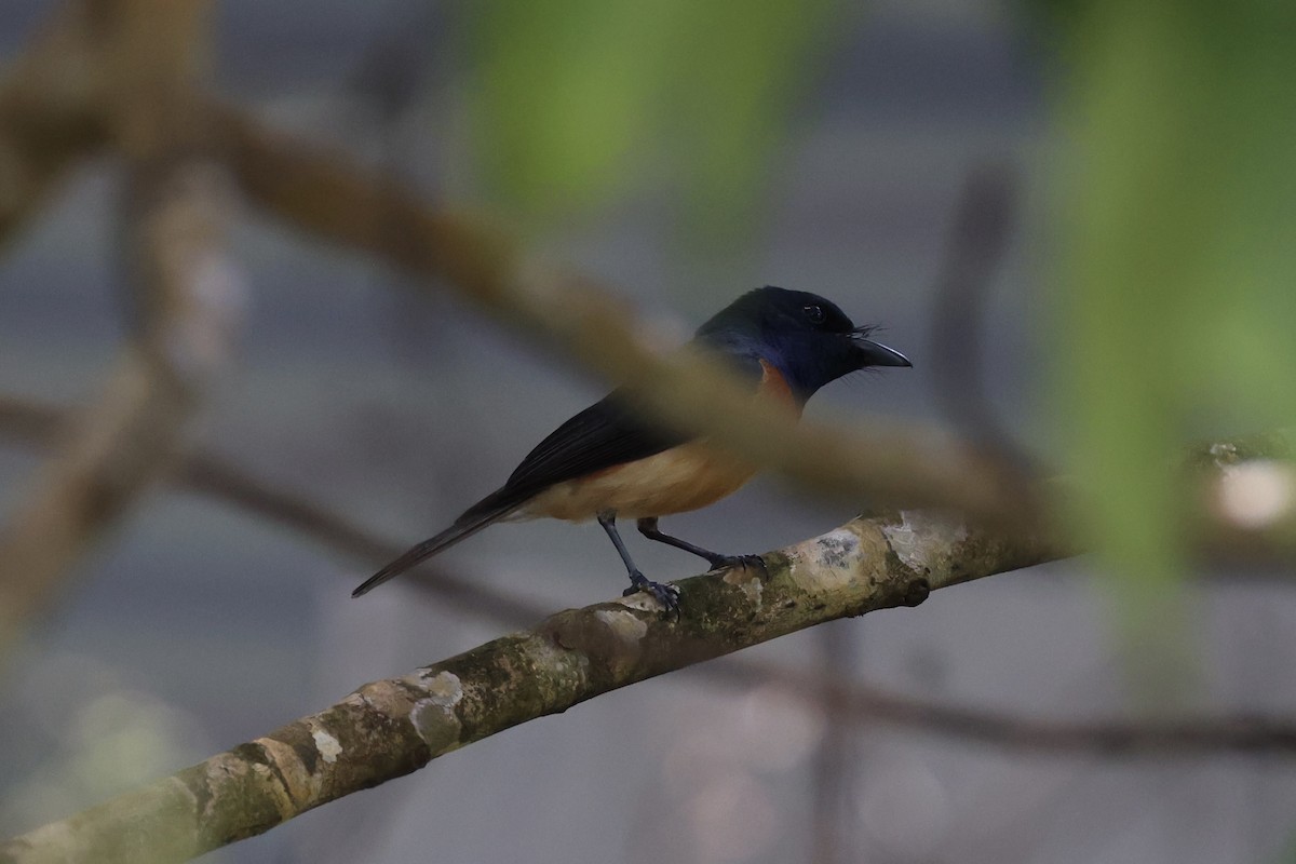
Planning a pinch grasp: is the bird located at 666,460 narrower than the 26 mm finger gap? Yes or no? No.
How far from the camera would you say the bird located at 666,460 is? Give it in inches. Around 18.2 in.
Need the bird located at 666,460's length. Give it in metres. Around 0.122 m.
